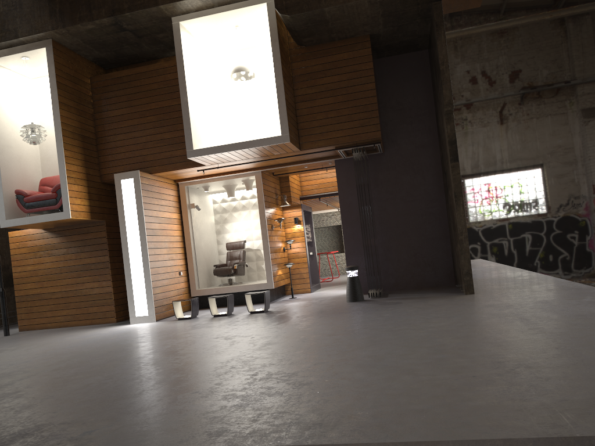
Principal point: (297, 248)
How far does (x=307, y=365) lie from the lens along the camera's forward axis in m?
4.79

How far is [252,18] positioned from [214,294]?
19.5ft

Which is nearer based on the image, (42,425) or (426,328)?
(42,425)

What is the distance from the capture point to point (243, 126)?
11242mm

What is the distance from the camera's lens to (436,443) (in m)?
2.67

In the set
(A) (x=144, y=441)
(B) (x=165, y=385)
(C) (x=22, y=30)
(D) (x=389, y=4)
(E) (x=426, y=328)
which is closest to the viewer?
(A) (x=144, y=441)

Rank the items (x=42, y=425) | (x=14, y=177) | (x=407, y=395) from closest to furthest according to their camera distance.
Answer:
(x=407, y=395) < (x=42, y=425) < (x=14, y=177)

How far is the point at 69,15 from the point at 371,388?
9295 mm

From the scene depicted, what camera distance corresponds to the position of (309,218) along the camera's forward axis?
571 inches

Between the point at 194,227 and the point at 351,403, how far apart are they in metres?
9.45

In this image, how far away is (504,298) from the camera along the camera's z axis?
7984 mm

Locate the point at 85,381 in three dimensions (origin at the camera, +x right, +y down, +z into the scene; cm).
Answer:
(-216, 135, 523)

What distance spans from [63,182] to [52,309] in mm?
3140

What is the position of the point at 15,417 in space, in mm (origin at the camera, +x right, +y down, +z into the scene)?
(-2250, 1348, 4114)

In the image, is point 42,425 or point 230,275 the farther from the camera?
point 230,275

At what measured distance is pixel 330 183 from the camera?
1449 centimetres

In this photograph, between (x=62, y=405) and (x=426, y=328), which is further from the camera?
(x=426, y=328)

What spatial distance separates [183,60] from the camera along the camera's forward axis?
9704 mm

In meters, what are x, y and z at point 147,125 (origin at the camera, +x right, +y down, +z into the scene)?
(-3.16, -2.60, 10.86)

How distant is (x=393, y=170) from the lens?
1119 centimetres

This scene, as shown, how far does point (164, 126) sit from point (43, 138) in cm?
242

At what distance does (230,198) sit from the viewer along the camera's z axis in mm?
13582

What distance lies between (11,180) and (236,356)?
7.59 metres
